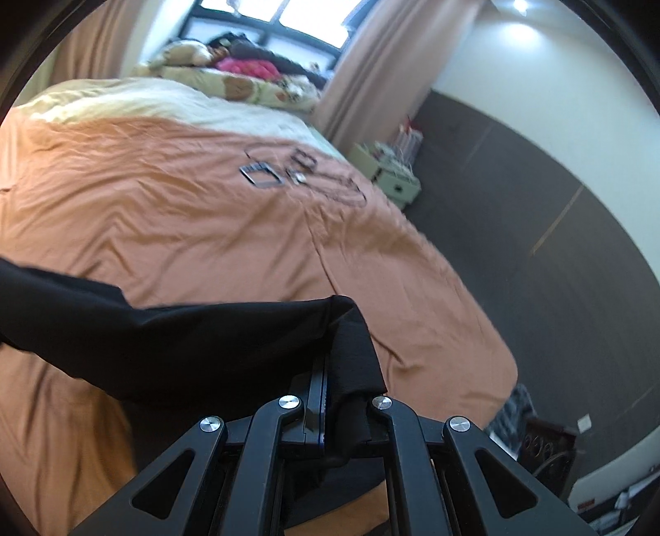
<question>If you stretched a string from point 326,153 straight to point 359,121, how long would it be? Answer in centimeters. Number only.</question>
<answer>70.1</answer>
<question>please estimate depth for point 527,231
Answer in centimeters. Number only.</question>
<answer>104.0</answer>
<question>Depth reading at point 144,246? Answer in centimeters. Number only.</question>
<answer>30.6</answer>
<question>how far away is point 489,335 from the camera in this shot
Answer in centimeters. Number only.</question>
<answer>58.4</answer>
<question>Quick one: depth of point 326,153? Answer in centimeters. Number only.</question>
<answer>95.0</answer>
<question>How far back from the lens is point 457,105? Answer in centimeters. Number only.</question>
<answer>124.3</answer>
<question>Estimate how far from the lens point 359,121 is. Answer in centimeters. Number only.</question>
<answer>138.7</answer>
